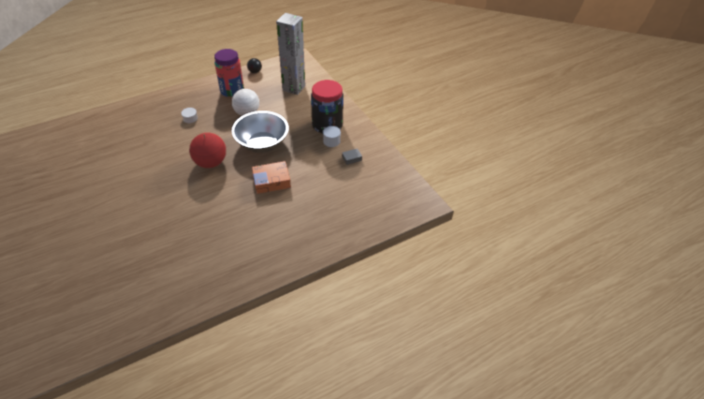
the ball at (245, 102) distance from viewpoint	116 centimeters
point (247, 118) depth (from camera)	115 centimeters
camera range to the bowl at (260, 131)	117 centimeters
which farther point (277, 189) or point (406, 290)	point (406, 290)
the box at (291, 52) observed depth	119 centimeters
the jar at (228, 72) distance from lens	120 centimeters
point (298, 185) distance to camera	106 centimeters
